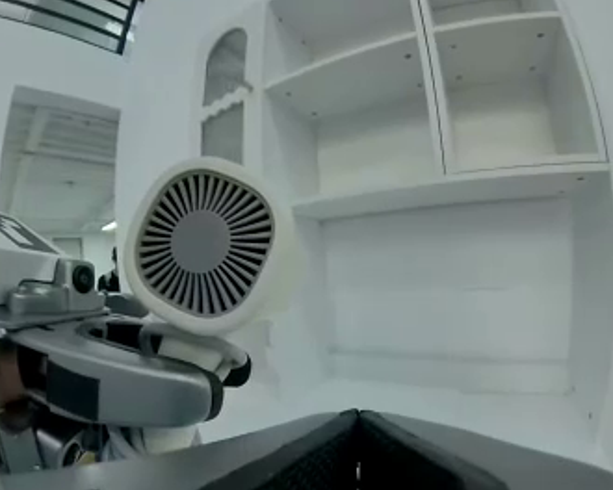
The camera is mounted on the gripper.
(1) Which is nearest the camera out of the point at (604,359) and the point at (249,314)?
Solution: point at (249,314)
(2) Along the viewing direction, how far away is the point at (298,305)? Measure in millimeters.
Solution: 735
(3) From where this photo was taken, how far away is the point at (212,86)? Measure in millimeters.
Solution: 807
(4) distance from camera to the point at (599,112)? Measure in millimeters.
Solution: 298
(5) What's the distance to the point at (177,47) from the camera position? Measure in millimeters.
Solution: 1460
